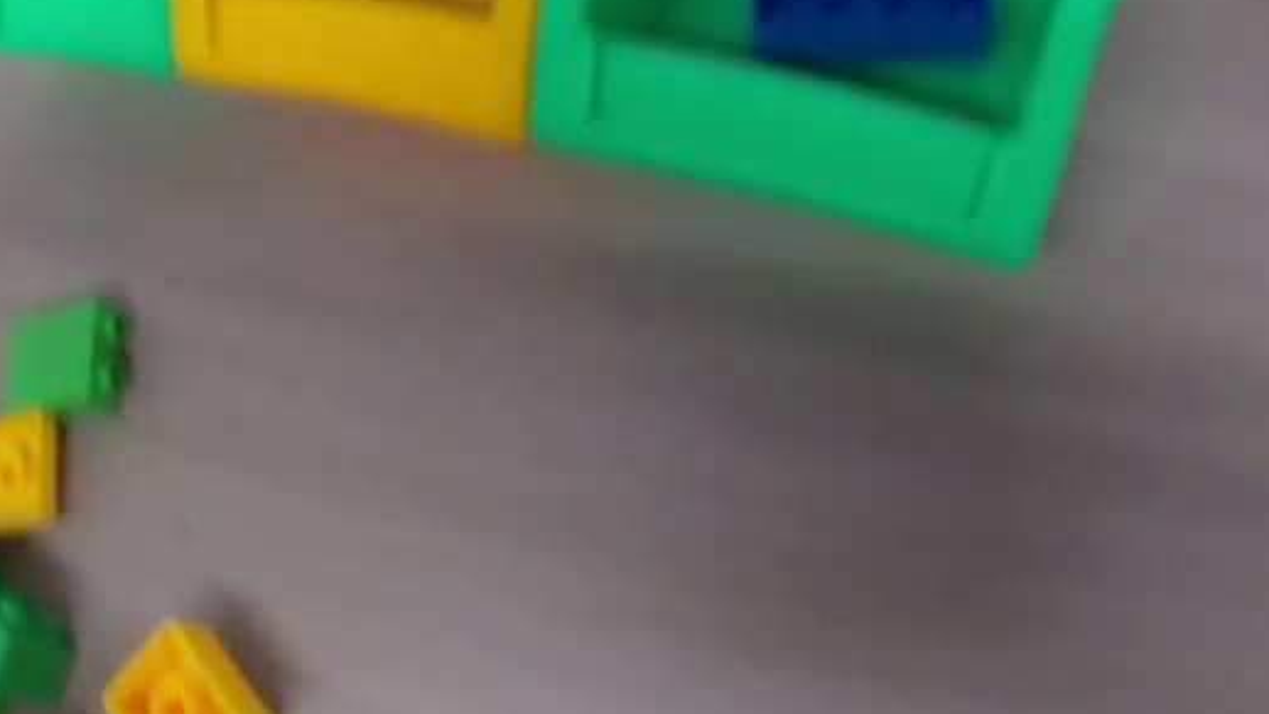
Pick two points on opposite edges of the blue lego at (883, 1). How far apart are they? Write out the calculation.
Real span ≈ 6.3 cm
Edge pixels: (754, 1), (992, 1)
Span in the image = 992 - 754 = 238 px
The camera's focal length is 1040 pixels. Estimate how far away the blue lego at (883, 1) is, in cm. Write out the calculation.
Distance = focal length · real span / span in the image = 1040 · 6.3 / 238 = 27.5 cm
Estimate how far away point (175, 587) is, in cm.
23.3
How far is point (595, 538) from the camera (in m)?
0.23
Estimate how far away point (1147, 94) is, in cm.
27.0
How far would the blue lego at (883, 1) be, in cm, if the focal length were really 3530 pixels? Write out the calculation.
Distance = focal length · real span / span in the image = 3530 · 6.3 / 238 = 93.4 cm
